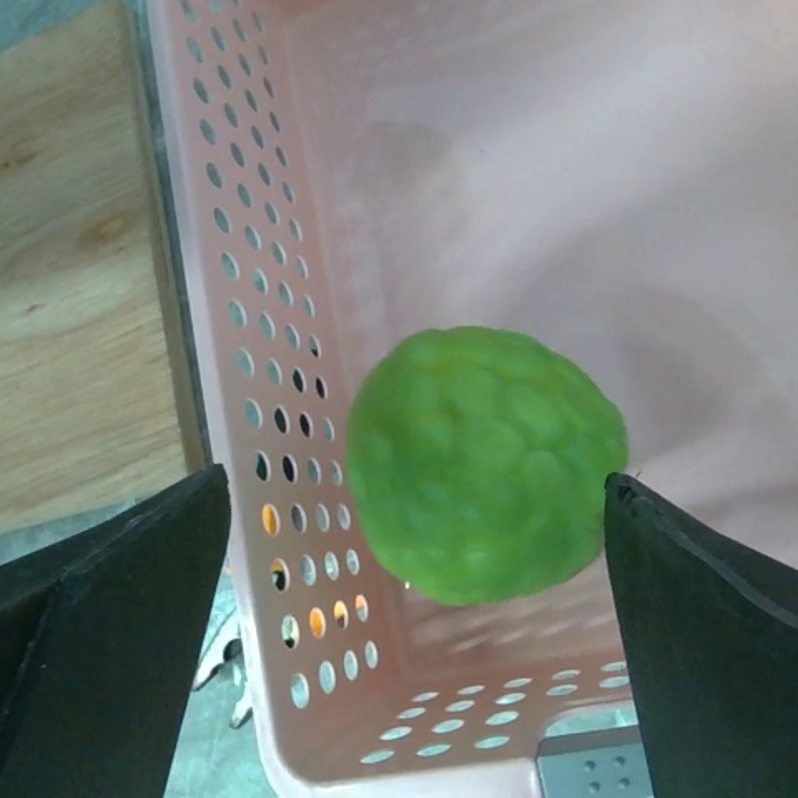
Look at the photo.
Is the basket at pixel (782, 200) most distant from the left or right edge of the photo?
left
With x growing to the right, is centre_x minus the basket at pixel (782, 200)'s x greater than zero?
no
